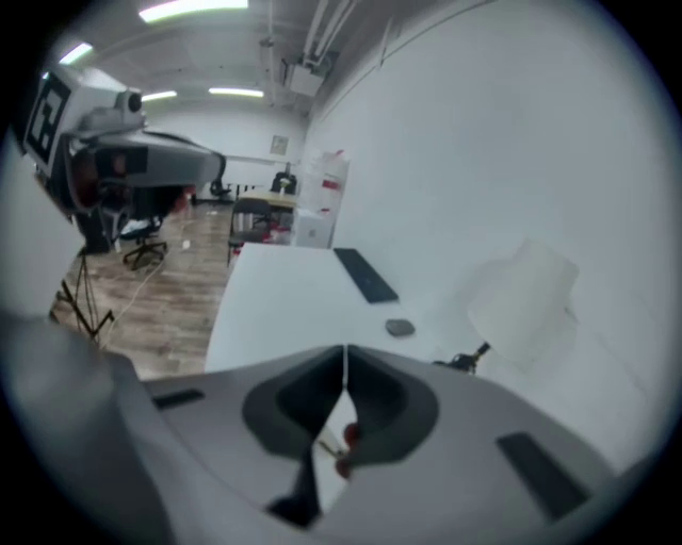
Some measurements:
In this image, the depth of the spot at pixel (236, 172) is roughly 4085 mm.
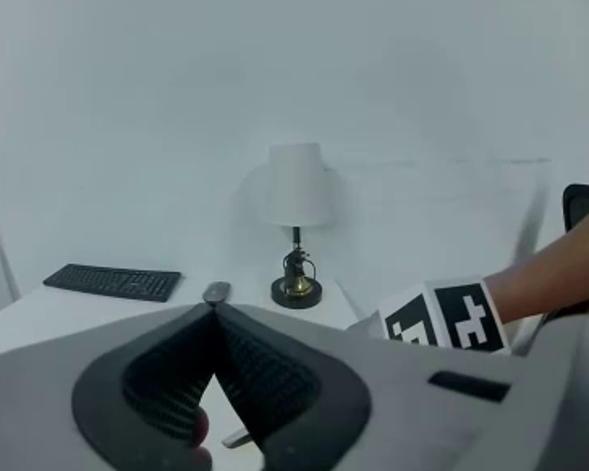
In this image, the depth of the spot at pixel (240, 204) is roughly 645 mm.
